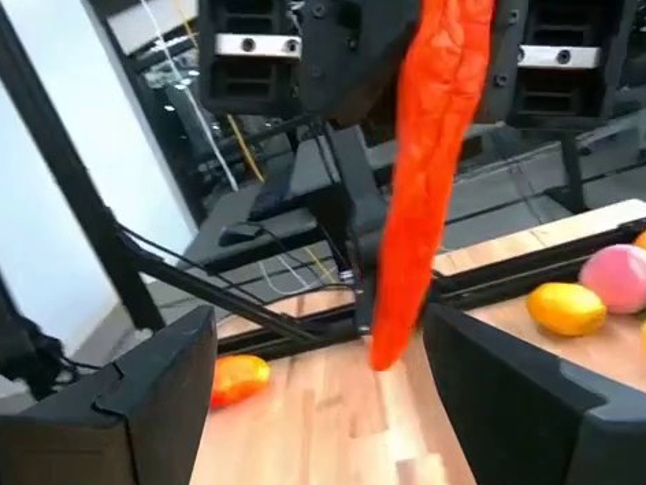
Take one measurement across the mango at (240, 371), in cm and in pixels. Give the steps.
Physical size ~ 5.9 cm
Edges: (240, 355), (240, 400)
Size in the image = 400 - 355 = 45 px
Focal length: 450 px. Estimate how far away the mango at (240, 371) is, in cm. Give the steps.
Distance from the camera = focal length * physical size / size in the image = 450 * 5.9 / 45 = 59.0 cm
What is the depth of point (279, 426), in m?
0.539
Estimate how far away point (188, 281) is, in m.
0.645
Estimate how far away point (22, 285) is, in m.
2.760
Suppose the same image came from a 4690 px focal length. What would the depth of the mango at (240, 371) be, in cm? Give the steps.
Distance from the camera = focal length * physical size / size in the image = 4690 * 5.9 / 45 = 614.9 cm
